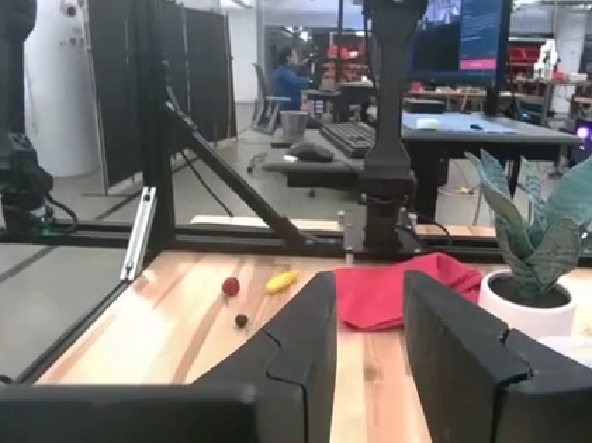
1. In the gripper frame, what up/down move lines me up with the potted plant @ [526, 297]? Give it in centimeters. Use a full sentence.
In the gripper's own frame, the vertical correction needed to align with the potted plant @ [526, 297] is 20.9 centimeters down.
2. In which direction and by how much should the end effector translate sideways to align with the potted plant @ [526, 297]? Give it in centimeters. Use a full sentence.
The side offset from the fingertips to the potted plant @ [526, 297] works out to 20.7 centimeters right.
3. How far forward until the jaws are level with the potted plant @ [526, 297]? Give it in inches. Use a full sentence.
Only counting the approach direction, the potted plant @ [526, 297] is forward of the fingertip plane by 13.2 inches.
